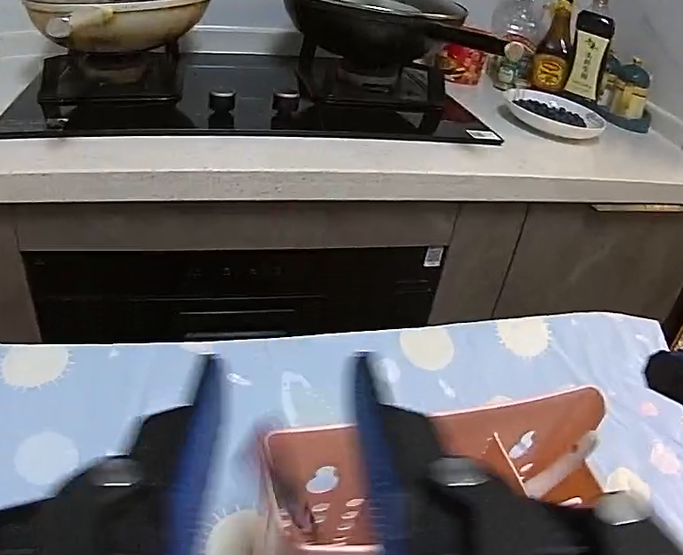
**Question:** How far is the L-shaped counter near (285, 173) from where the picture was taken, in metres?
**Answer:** 0.636

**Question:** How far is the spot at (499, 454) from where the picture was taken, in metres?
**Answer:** 0.273

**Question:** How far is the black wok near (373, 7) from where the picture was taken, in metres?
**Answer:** 0.738

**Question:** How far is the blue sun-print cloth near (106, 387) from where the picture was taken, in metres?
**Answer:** 0.396

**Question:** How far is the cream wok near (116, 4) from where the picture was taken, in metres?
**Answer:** 0.635

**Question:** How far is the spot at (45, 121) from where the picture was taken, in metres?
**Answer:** 0.651

